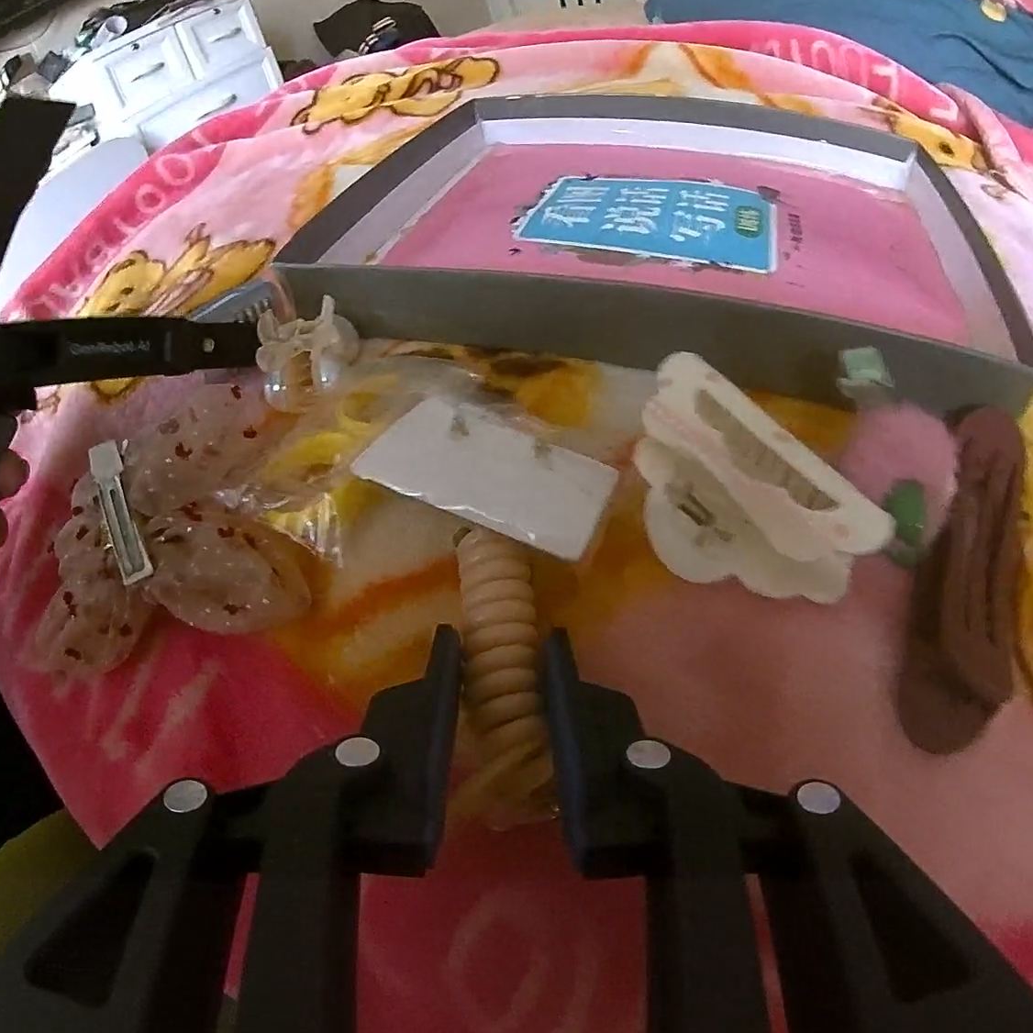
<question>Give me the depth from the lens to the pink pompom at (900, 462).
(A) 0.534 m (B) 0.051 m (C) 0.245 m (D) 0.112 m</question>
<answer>(D) 0.112 m</answer>
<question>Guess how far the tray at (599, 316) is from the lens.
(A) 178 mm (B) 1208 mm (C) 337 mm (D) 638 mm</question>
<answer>(A) 178 mm</answer>
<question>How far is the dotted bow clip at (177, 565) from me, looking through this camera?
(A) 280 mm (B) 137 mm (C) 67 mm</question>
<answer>(B) 137 mm</answer>
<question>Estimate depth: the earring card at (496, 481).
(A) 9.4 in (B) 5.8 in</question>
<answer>(B) 5.8 in</answer>
